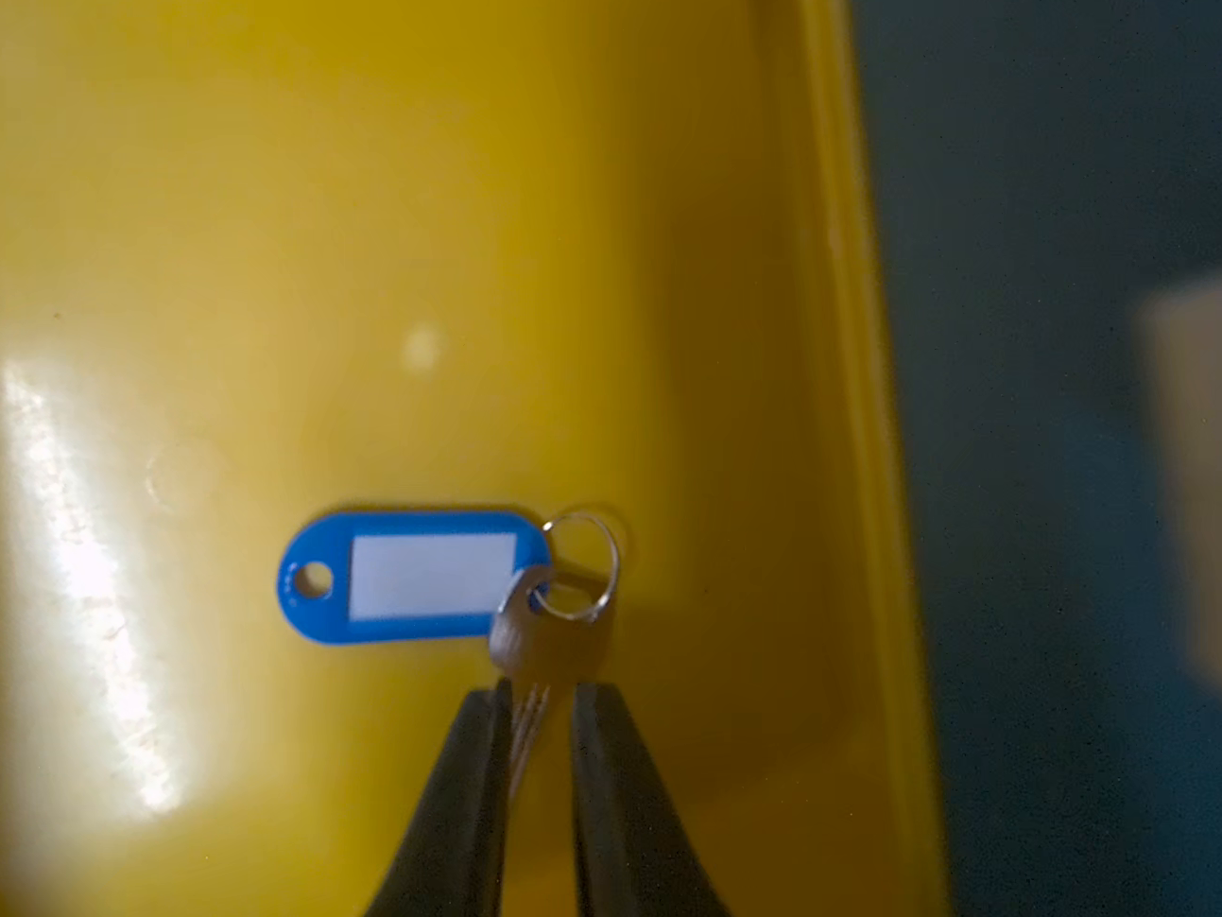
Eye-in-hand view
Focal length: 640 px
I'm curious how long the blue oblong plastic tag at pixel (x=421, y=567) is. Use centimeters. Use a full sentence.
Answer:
Measured end to end, the blue oblong plastic tag at pixel (x=421, y=567) is approximately 4.1 cm.
